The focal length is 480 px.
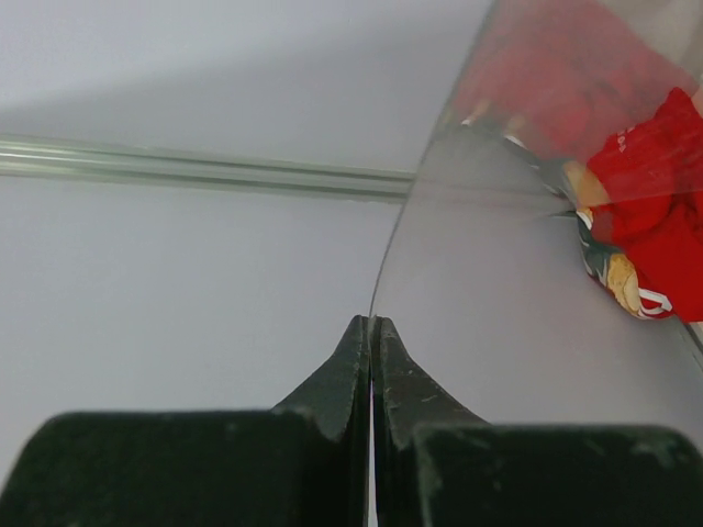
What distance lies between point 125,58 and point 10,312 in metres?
0.26

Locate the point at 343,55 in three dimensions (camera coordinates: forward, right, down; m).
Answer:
(0.495, -0.008, -0.217)

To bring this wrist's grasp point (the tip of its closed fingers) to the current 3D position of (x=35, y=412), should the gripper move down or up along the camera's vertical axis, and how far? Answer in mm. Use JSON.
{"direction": "down", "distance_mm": 99}

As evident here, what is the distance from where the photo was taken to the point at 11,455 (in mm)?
365

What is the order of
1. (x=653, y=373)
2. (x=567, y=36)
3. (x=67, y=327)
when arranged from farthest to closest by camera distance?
1. (x=653, y=373)
2. (x=567, y=36)
3. (x=67, y=327)

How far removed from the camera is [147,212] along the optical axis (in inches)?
21.08

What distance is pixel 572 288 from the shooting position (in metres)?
0.60

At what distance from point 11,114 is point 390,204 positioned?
433 mm

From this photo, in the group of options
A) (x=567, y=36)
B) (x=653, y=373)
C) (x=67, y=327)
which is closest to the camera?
(x=67, y=327)

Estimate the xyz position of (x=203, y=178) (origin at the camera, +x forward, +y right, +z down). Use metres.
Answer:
(0.571, -0.175, -0.101)

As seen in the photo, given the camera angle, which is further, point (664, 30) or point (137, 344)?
point (664, 30)

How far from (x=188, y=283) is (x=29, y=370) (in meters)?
0.15

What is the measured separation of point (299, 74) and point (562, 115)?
316 millimetres

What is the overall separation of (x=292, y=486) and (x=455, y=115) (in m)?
0.57

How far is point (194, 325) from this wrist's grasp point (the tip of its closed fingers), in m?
0.35

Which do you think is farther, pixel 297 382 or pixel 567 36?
pixel 567 36

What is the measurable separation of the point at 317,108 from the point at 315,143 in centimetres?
4.9

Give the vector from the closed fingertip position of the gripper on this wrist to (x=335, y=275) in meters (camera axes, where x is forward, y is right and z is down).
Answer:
(0.382, -0.024, -0.007)

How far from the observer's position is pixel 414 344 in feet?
1.63

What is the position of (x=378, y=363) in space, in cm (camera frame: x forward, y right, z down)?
(10.2, 0.6, 2.2)

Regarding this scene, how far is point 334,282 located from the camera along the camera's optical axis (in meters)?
0.52

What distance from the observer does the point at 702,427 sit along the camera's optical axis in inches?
19.05

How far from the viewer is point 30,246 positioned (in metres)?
0.48

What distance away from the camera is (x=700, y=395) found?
1.661 feet

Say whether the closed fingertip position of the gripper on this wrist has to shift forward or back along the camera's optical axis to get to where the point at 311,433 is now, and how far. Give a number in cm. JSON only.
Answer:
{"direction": "back", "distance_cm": 11.5}

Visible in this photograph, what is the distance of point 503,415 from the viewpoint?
18.31 inches

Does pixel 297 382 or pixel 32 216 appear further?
pixel 32 216
